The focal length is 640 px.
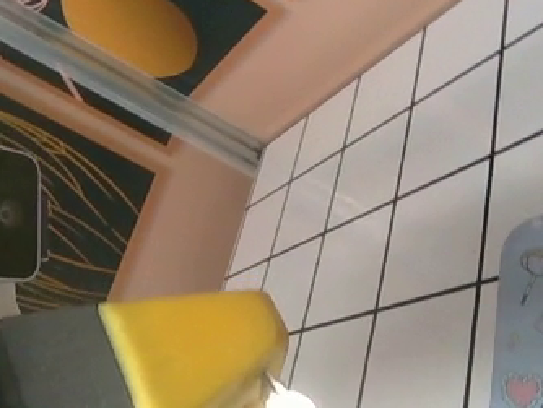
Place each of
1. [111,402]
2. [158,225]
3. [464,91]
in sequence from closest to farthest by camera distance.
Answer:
[111,402]
[464,91]
[158,225]

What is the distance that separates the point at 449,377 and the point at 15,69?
2.171ft

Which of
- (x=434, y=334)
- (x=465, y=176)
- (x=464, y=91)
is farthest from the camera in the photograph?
(x=464, y=91)

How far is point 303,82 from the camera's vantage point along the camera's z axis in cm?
80.4

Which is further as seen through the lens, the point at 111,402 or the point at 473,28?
the point at 473,28

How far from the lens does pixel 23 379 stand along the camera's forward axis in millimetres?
150

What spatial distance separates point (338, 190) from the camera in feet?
2.074

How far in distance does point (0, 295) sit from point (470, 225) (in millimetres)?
329

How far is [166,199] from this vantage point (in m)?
0.861

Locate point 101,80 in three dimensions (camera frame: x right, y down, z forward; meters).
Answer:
(-0.226, -0.163, 0.850)

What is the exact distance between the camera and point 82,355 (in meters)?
0.142

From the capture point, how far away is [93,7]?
2.557 feet

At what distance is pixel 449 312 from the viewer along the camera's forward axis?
1.373 ft

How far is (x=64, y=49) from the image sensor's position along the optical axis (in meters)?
0.829

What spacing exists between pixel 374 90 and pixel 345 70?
0.340 ft

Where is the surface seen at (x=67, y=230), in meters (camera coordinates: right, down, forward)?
(-0.251, 0.032, 0.779)

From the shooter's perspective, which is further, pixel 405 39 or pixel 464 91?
pixel 405 39

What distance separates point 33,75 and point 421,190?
0.545m

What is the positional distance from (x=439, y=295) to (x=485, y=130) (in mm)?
129

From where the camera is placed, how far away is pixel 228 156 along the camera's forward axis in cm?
92.2

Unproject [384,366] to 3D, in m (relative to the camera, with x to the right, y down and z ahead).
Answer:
(0.079, 0.114, 0.448)

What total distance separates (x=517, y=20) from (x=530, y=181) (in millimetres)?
158

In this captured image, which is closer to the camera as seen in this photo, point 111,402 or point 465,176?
point 111,402
